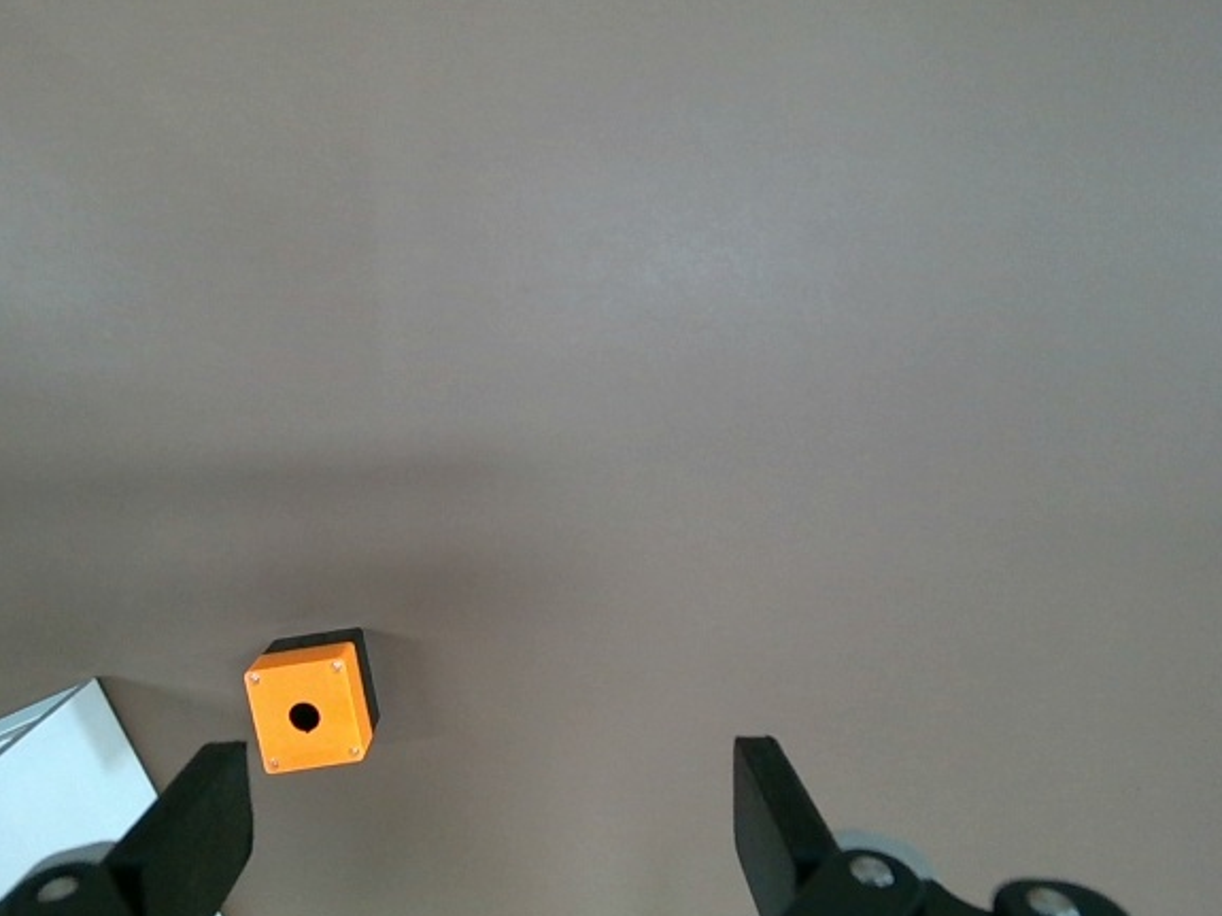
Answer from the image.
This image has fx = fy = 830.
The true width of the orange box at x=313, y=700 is 3.4 inches.
